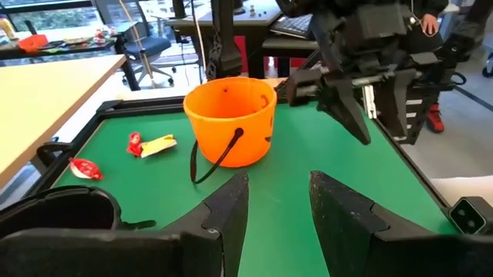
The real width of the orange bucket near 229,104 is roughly 150 mm.
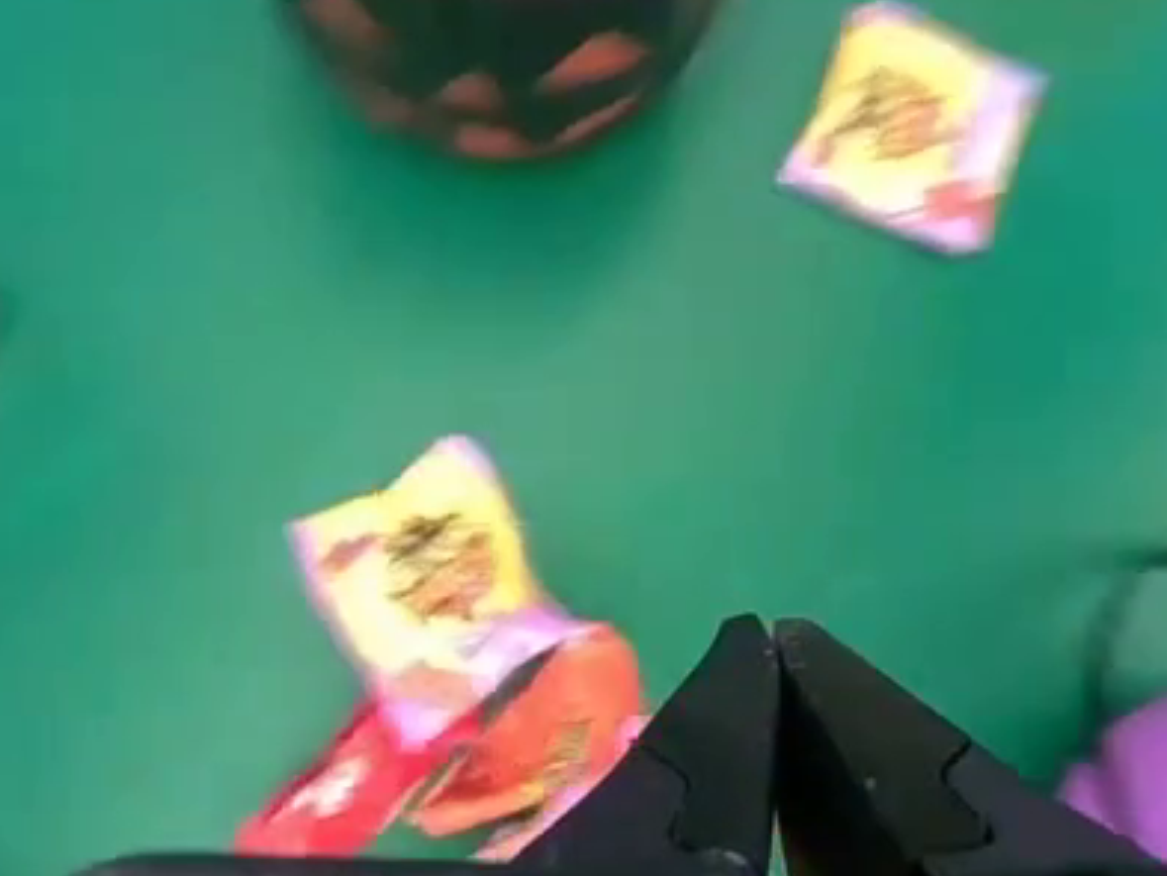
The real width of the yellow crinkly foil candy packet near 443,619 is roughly 65 mm.
